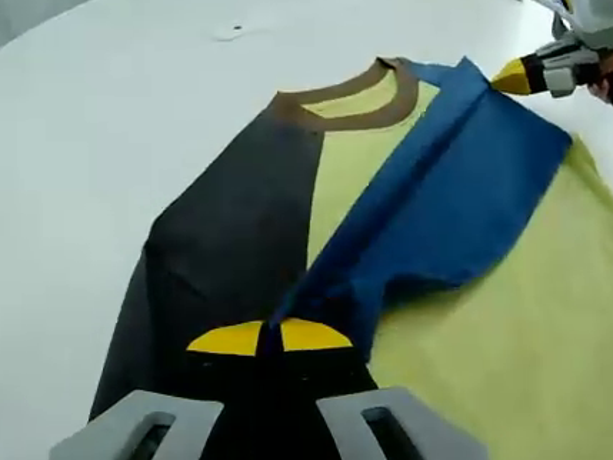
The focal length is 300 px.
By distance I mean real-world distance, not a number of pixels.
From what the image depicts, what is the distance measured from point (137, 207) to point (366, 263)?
0.430ft

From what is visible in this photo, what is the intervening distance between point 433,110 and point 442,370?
0.605 ft

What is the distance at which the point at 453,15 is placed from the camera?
0.403 meters

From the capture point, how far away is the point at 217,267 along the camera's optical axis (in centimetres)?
14.0

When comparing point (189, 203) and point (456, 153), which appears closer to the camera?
point (189, 203)

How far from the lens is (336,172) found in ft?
0.574

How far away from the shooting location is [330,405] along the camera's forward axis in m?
0.065

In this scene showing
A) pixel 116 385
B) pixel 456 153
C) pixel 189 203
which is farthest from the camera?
pixel 456 153

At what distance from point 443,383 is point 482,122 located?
0.647ft

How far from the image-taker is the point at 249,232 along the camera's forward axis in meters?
0.152

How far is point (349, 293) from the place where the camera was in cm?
13.3

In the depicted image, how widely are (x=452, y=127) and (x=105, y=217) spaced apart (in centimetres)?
24.6

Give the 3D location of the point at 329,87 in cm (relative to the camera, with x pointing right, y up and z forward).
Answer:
(2.1, 11.3, 22.4)

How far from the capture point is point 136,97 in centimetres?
21.4

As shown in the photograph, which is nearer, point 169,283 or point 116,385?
point 116,385

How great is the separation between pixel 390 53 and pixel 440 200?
20.1cm

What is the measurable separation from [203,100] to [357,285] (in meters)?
0.181

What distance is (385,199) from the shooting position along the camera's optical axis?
0.520ft

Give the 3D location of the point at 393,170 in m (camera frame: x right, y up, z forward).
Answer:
(0.052, 0.033, 0.170)

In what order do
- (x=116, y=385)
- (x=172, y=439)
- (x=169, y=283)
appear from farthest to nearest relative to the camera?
(x=169, y=283), (x=116, y=385), (x=172, y=439)

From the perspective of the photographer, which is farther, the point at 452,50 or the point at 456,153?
the point at 452,50

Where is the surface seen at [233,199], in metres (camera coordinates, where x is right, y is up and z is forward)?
(-0.040, 0.017, 0.162)

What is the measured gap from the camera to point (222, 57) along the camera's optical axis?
0.251m
